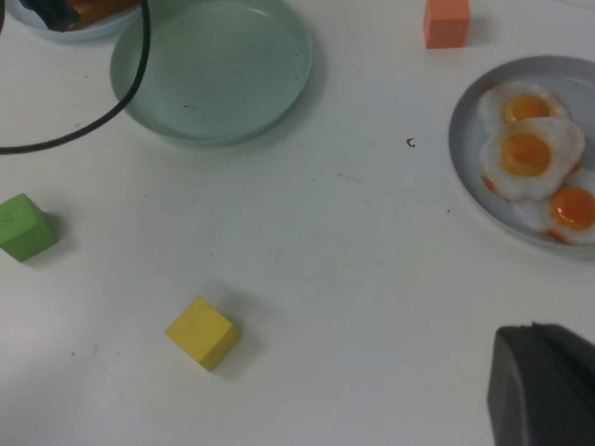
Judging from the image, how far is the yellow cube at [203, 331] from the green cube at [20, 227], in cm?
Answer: Just about 17.2 centimetres.
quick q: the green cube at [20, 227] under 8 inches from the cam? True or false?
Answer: false
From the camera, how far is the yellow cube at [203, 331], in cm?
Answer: Depth: 39.7 centimetres.
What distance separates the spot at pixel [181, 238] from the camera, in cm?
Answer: The depth is 46.8 centimetres.
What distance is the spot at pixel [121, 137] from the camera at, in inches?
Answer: About 20.3 inches from the camera.
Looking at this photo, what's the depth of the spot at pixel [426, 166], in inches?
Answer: The spot at pixel [426, 166] sits about 19.0 inches away.
